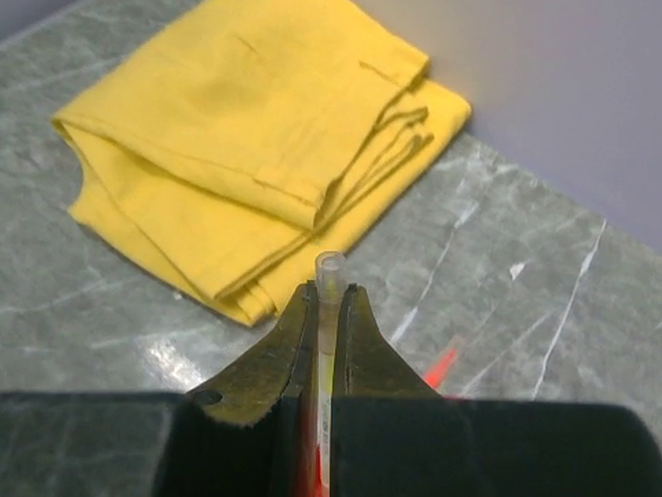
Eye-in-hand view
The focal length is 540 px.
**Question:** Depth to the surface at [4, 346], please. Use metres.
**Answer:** That's 0.376m.

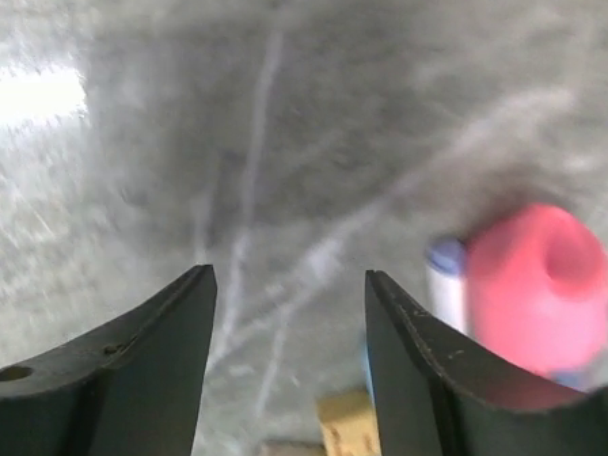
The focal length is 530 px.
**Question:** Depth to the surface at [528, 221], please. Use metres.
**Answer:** That's 0.157m.

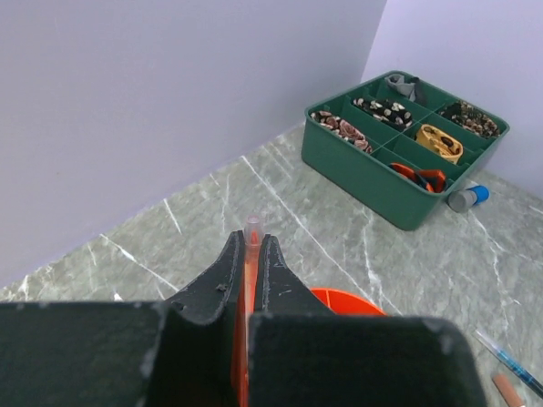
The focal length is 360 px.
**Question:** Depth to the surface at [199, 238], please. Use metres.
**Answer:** That's 0.445m.

